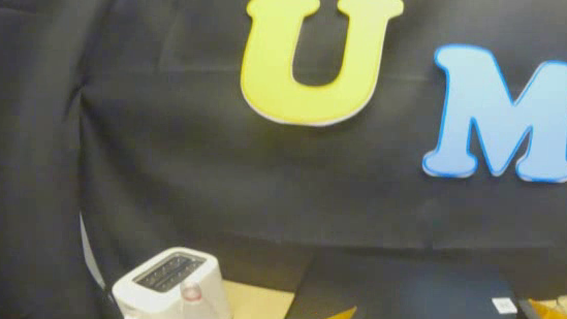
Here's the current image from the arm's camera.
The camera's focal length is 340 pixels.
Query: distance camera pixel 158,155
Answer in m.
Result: Around 0.806 m.
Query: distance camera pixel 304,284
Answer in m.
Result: Around 0.483 m.
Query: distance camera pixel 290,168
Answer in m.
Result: Around 0.709 m.
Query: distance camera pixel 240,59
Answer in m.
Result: Around 0.732 m.
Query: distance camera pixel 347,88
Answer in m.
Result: Around 0.657 m.
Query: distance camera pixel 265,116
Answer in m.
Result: Around 0.713 m.
